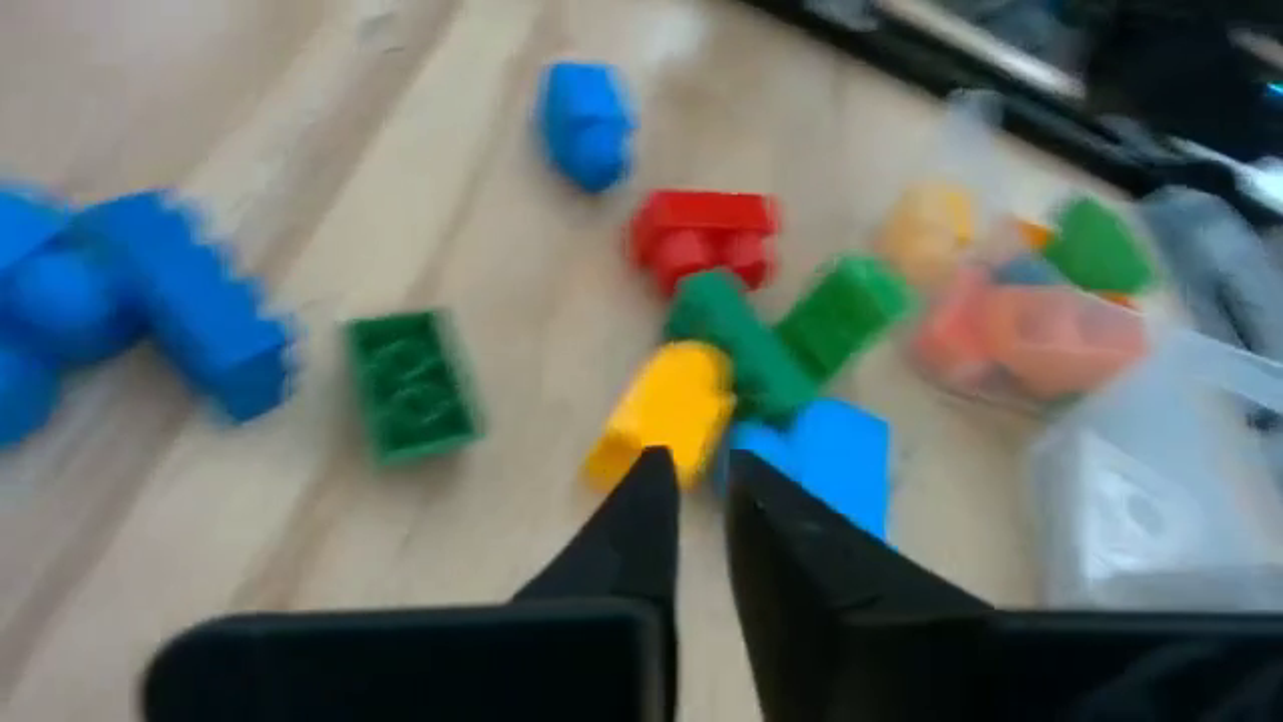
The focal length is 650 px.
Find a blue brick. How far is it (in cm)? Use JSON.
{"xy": [582, 113], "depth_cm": 27.8}
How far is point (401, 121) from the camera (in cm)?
28.1
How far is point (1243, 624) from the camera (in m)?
0.036
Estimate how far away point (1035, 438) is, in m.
0.321
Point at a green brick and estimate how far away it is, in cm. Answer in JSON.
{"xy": [421, 414], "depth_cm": 19.3}
